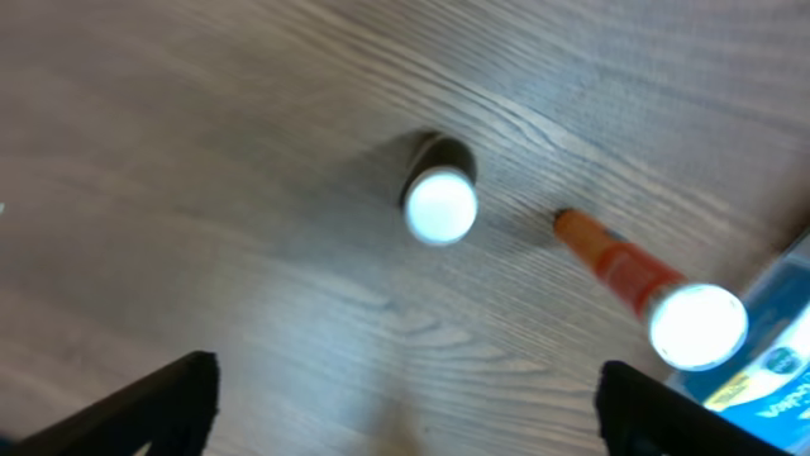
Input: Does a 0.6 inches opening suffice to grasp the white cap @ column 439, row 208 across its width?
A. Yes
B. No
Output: B
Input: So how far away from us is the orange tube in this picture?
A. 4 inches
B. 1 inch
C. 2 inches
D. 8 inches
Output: D
